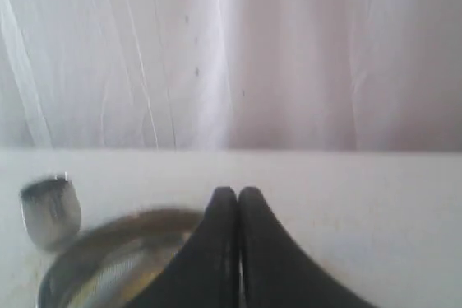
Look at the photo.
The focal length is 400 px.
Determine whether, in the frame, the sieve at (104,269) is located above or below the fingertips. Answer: below
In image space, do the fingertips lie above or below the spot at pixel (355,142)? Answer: below
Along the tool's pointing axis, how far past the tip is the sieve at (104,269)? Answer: 27.0 centimetres
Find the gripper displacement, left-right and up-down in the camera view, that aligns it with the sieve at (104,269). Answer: 13.9 centimetres left, then 25.4 centimetres down
